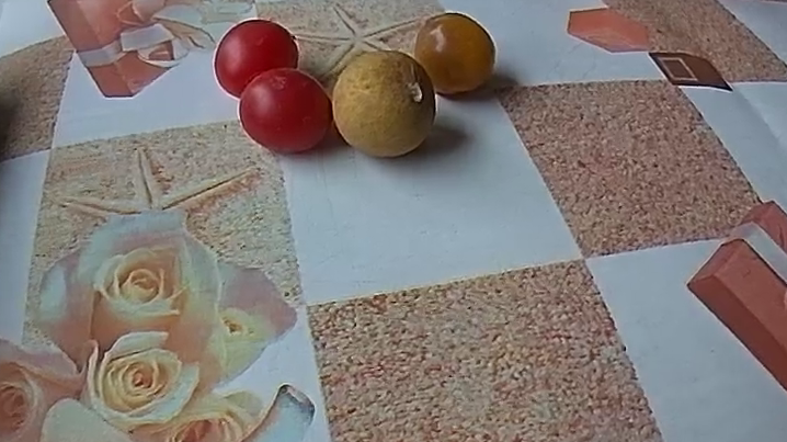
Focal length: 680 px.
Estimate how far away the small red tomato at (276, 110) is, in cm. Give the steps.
Physical size: about 2.3 cm
Opposite edges: (239, 110), (330, 110)
Size in the image = 330 - 239 = 91 px
Distance = focal length * physical size / size in the image = 680 * 2.3 / 91 = 17.2 cm
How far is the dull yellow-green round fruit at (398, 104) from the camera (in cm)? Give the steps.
Physical size: about 2.5 cm
Opposite edges: (332, 104), (435, 104)
Size in the image = 435 - 332 = 103 px
Distance = focal length * physical size / size in the image = 680 * 2.5 / 103 = 16.5 cm
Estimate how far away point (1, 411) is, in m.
0.125
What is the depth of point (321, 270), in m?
0.148
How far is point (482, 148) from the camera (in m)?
0.173
